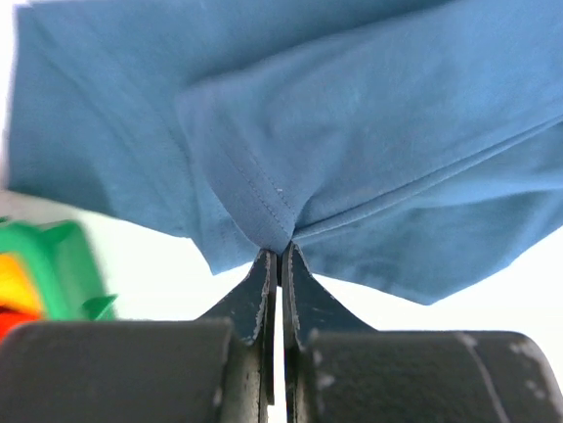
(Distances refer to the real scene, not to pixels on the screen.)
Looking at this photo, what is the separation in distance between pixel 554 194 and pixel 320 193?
0.461ft

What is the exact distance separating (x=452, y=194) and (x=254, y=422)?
0.558 feet

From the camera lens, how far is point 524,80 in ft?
0.59

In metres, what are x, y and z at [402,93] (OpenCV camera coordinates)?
(0.057, -0.056, 0.180)

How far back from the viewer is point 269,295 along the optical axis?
3.80 inches

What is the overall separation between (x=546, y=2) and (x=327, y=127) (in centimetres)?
11.8

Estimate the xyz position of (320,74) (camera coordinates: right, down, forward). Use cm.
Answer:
(1.8, -6.5, 18.1)

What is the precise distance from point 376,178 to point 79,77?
0.17m

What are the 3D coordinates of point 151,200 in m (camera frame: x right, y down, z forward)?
(-0.076, -0.007, 0.224)

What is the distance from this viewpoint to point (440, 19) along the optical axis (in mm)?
172

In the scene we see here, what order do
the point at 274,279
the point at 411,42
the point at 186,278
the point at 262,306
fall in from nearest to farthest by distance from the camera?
the point at 262,306
the point at 274,279
the point at 411,42
the point at 186,278

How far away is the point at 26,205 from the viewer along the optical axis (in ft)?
0.78

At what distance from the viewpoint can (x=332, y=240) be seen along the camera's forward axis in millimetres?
231

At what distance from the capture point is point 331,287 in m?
0.25

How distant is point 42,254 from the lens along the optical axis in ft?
0.59

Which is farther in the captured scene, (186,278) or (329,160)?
(186,278)

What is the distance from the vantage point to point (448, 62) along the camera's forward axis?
175 millimetres

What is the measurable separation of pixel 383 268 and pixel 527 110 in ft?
0.38

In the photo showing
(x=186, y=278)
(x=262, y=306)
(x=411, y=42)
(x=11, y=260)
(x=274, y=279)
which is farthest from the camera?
(x=186, y=278)

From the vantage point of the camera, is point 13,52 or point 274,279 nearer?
point 274,279

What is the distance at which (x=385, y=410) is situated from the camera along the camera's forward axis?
0.03 m

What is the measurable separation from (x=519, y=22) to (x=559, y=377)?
0.25 meters

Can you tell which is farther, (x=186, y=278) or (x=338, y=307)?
(x=186, y=278)
